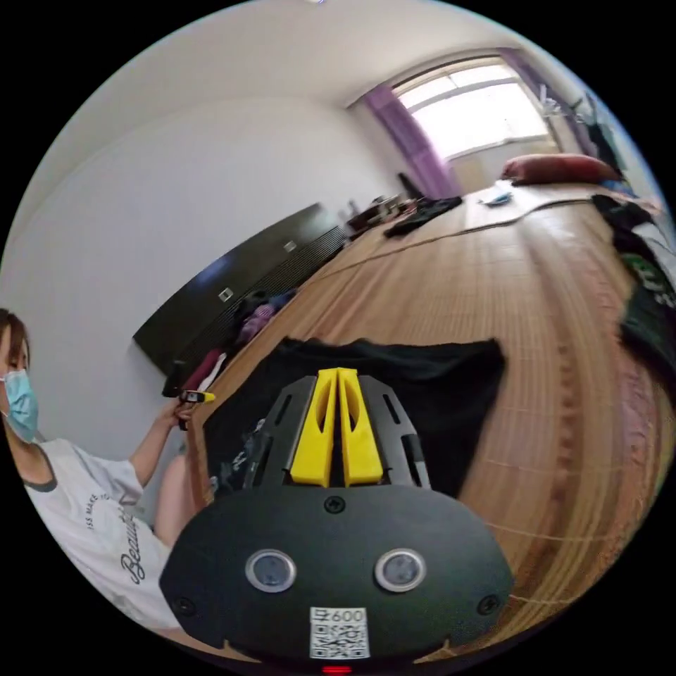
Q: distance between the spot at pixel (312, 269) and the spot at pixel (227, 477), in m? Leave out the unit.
2.736

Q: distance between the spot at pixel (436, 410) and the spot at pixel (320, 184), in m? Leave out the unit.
4.045

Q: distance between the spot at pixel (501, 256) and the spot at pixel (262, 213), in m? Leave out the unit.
2.925

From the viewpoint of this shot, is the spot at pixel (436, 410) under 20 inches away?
yes

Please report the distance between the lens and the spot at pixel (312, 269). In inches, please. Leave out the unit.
108.7

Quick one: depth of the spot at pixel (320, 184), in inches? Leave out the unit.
114.3

